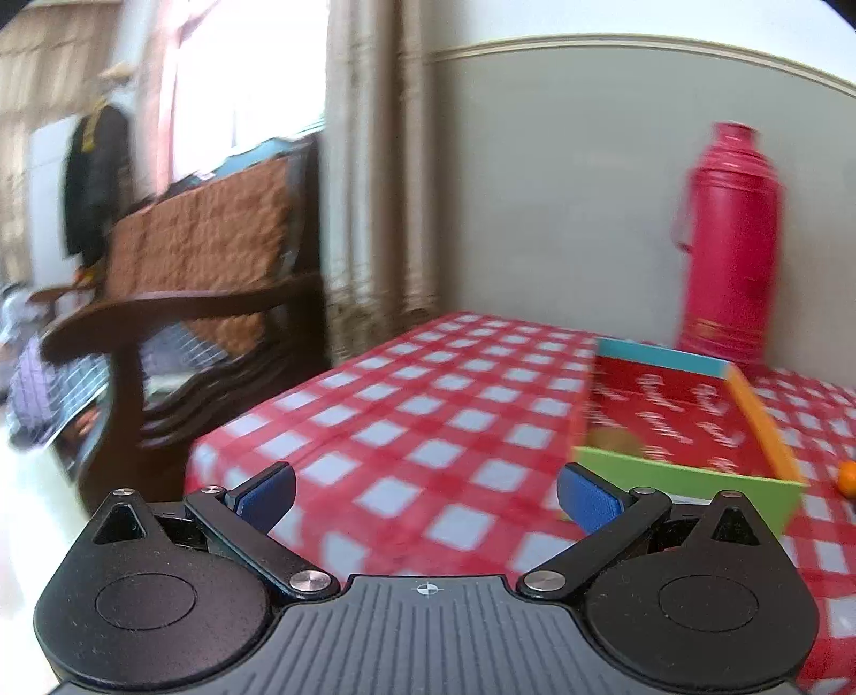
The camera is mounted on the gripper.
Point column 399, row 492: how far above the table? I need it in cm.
0.0 cm
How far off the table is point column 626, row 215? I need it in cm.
19.8 cm
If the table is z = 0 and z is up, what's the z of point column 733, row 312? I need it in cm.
9.6 cm
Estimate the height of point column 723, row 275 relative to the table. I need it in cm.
13.9 cm
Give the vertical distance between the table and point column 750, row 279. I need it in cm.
14.3 cm
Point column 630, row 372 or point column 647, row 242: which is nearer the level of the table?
point column 630, row 372
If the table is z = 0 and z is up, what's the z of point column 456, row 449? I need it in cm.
0.0 cm
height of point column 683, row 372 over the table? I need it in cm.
3.5 cm
